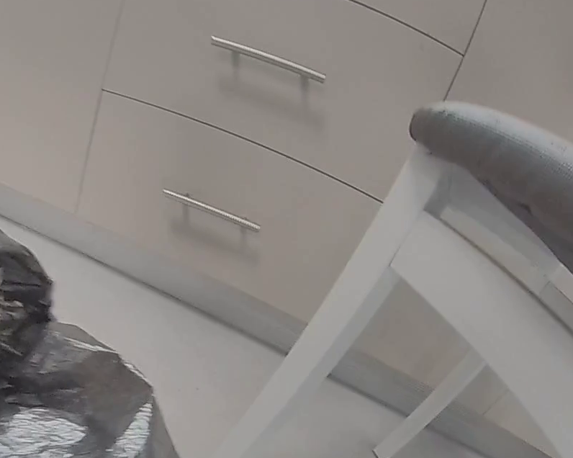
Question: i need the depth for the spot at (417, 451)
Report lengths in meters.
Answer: 0.659 m.

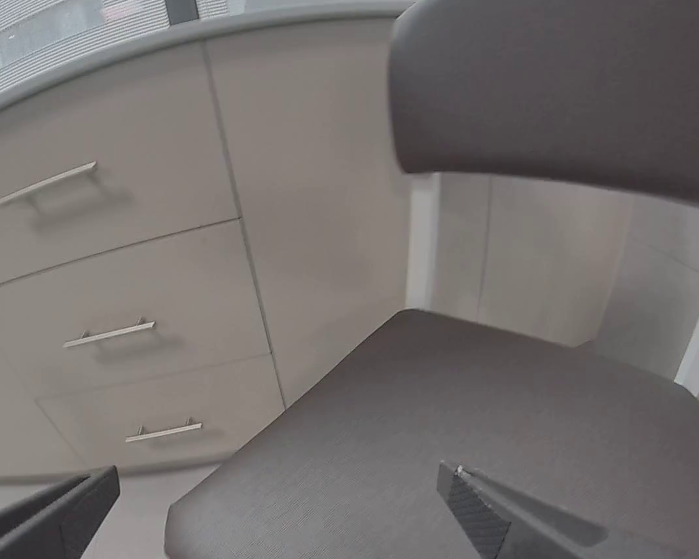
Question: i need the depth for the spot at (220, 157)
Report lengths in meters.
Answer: 0.376 m.

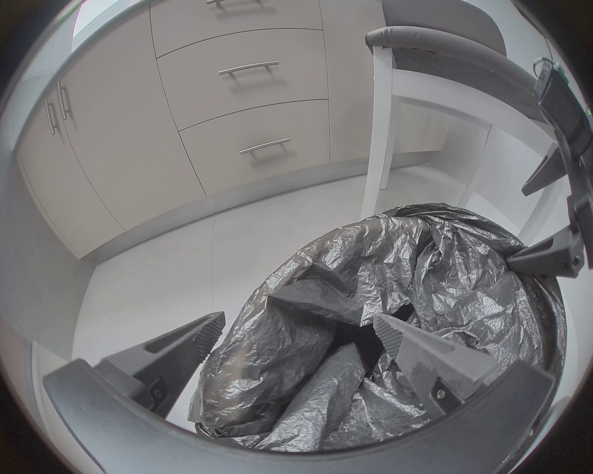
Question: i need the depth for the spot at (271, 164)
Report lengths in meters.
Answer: 0.503 m.

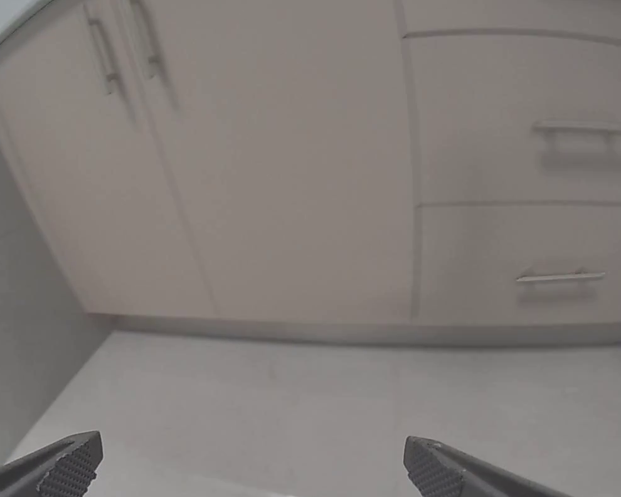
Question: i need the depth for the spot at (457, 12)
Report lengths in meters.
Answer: 0.333 m.

